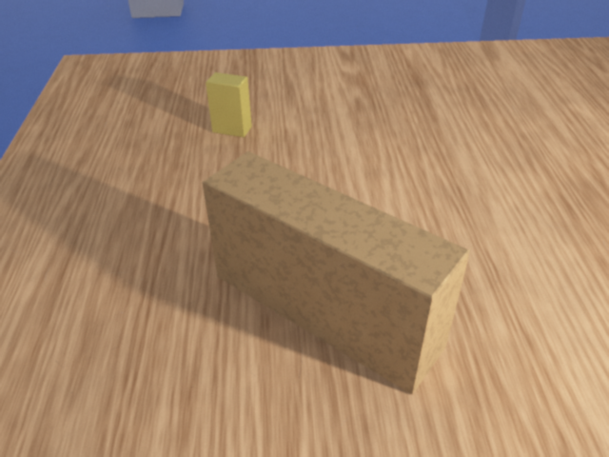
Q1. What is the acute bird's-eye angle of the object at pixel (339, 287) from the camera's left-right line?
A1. 38 deg

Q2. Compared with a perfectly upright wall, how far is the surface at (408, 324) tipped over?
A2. 0 deg

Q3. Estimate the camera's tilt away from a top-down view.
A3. 49 deg

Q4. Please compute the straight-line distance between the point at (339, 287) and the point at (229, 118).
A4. 0.25 meters

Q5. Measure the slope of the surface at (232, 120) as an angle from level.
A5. 90 deg

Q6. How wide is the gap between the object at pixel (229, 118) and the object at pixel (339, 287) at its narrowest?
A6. 0.14 meters

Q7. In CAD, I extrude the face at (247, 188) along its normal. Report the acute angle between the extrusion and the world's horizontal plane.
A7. 90 deg

